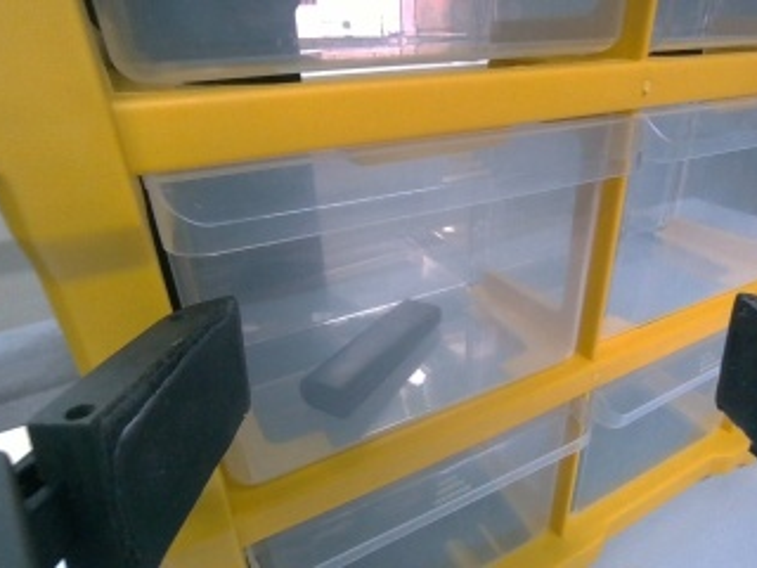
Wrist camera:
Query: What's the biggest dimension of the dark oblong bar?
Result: Approx. 4.0 cm
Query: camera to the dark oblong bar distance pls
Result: Approx. 13.2 cm
